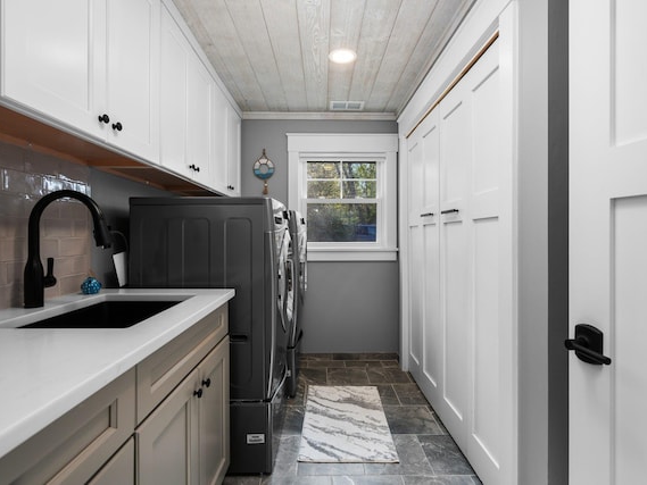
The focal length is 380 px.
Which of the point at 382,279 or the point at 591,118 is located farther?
the point at 382,279

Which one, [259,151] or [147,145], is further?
[259,151]

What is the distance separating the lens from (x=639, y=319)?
826mm

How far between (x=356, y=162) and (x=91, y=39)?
111 inches

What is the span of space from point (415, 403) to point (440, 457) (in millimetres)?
682

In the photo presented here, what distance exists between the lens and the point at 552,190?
126 cm

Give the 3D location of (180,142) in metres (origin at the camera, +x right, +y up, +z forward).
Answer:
(-0.76, 0.53, 2.05)

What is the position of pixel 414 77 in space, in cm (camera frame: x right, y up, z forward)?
(67, 122, 285)

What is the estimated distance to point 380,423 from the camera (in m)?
2.48

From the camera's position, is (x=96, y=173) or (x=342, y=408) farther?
(x=342, y=408)

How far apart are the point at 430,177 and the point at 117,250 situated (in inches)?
80.2

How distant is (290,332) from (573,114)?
6.65 ft

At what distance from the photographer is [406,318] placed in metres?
3.45

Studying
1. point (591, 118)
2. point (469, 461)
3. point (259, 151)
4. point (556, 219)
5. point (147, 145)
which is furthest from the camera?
point (259, 151)

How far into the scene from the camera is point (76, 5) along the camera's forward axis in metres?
1.18

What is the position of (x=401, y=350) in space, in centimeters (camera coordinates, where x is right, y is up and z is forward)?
(71, -98, 348)

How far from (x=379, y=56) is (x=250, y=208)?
4.52ft

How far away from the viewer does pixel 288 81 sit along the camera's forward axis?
292cm

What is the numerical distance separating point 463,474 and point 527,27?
6.66ft

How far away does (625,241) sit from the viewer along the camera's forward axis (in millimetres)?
861

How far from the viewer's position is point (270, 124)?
3.73 meters

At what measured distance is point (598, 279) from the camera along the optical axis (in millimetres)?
938

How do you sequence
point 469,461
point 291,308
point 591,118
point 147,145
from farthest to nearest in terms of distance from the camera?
1. point 291,308
2. point 469,461
3. point 147,145
4. point 591,118
